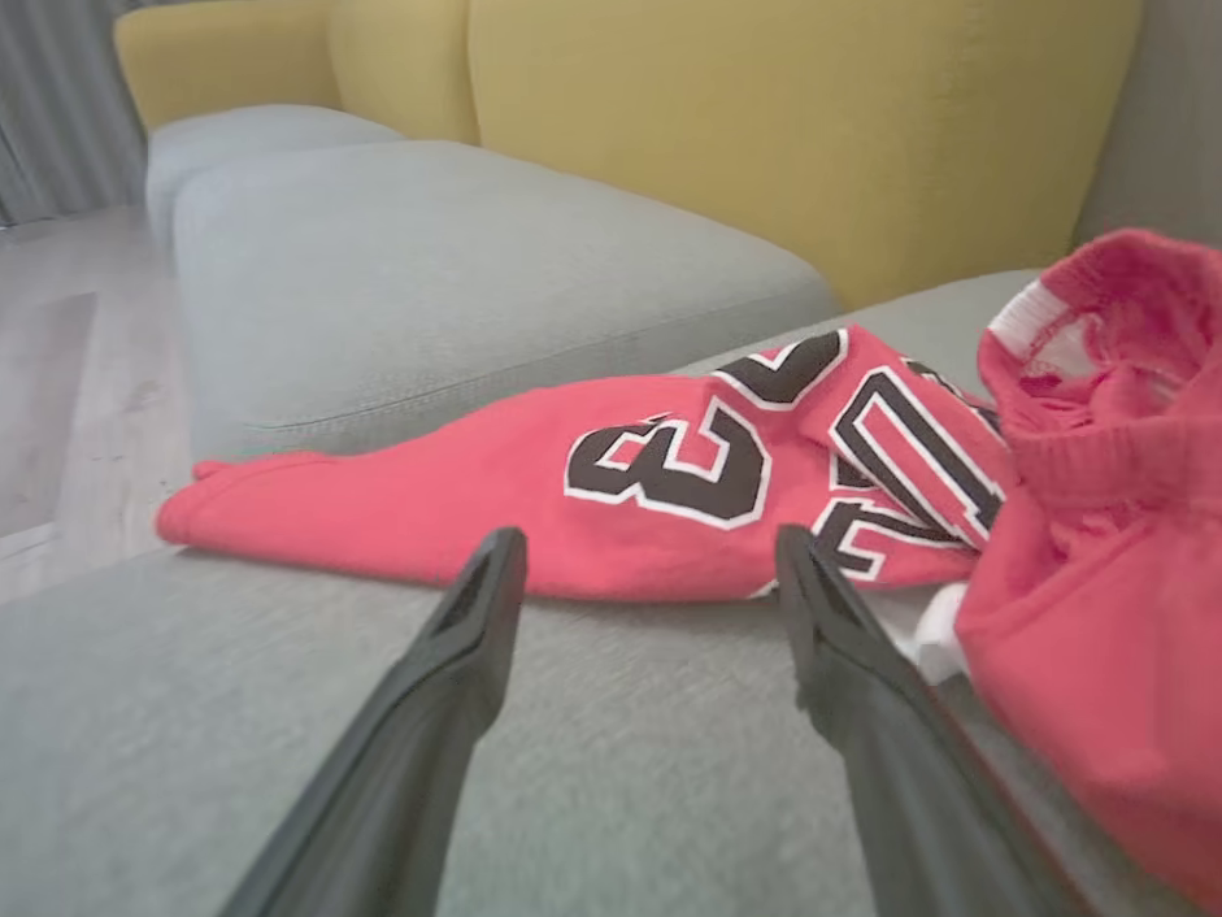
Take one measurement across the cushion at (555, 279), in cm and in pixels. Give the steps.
Actual size ≈ 58.7 cm
Edge pixels: (183, 316), (794, 256)
Apparent size = √((794 − 183)² + (316 − 256)²) = 614 px
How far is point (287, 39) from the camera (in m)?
2.003
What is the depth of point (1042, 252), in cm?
70.8
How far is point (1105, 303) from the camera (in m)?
0.158
